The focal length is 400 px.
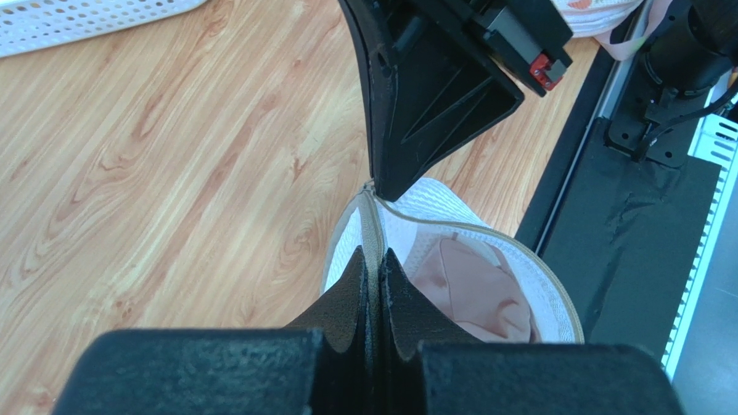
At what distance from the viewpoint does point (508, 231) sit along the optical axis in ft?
1.148

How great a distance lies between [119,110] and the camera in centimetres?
39.8

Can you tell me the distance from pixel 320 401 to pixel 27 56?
0.544 m

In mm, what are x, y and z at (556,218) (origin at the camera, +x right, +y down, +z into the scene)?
(166, 10, 351)

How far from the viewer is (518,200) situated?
35.7cm

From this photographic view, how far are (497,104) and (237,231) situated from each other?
0.870 feet

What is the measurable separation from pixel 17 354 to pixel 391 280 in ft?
1.311

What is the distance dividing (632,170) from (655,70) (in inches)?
3.76

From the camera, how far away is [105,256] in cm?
36.2

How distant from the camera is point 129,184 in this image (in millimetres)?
379

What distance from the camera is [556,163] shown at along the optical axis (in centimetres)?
36.4

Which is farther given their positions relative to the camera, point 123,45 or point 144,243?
point 123,45

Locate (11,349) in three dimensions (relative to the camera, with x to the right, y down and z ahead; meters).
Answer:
(-0.306, 0.121, 0.346)

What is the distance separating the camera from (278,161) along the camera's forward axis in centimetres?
37.7

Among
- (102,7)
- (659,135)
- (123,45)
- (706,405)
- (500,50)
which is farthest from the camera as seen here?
(123,45)

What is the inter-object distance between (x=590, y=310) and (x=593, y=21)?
264mm

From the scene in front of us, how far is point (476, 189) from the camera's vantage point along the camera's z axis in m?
0.361

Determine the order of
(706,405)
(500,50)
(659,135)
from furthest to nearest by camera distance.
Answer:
(659,135), (706,405), (500,50)

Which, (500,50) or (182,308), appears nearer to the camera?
(500,50)

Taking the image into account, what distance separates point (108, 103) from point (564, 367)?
47.5 cm

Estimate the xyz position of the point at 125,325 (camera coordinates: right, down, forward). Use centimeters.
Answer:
(-21.0, 10.2, 34.6)

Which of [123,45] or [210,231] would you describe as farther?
[123,45]

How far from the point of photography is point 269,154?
379mm
